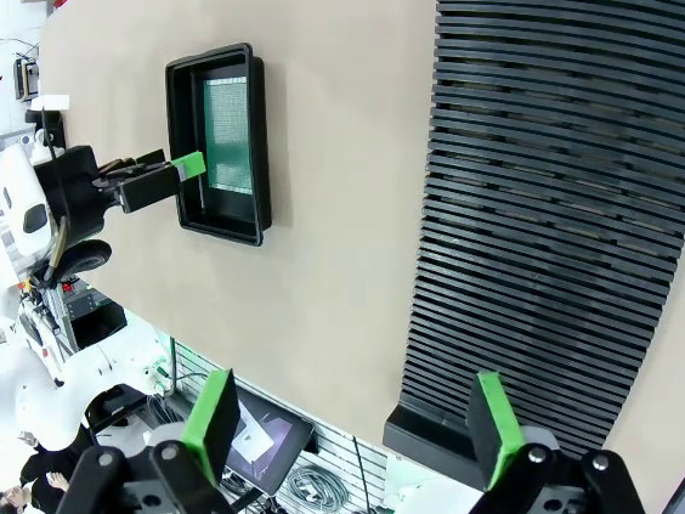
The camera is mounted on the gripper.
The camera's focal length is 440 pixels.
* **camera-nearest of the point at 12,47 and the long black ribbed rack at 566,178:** long black ribbed rack at 566,178
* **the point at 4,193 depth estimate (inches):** 11.4
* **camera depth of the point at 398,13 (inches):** 11.3
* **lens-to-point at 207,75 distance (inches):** 16.7
